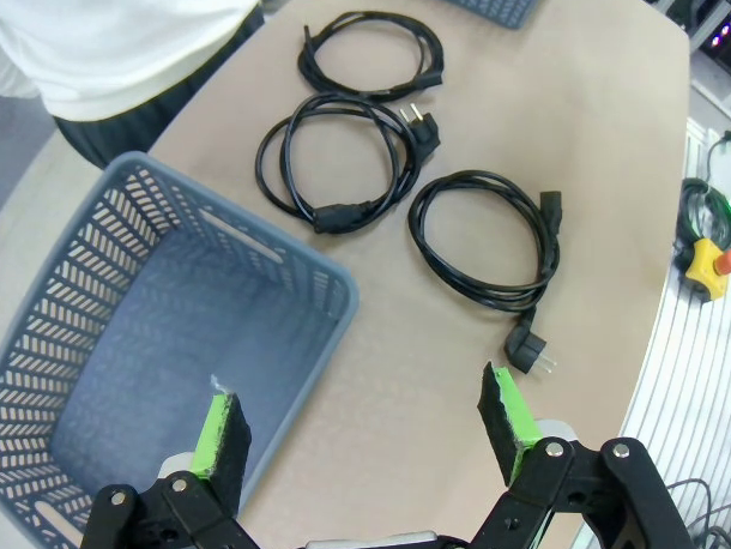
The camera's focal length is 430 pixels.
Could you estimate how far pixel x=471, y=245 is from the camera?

43.2 centimeters

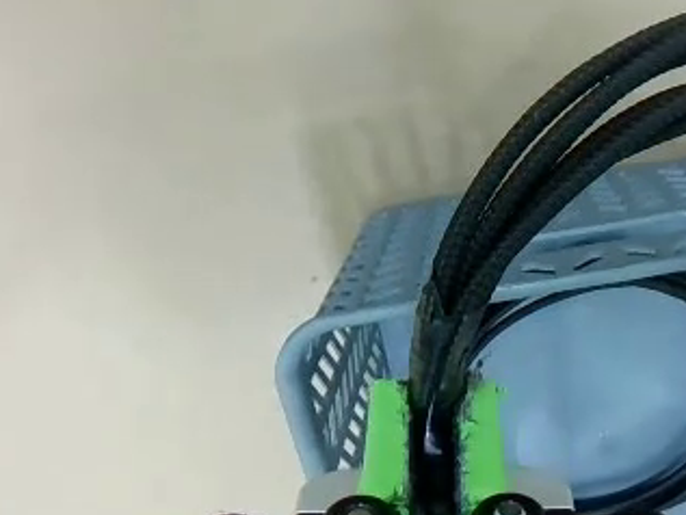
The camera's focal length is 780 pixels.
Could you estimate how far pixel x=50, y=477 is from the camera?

45.4 centimeters

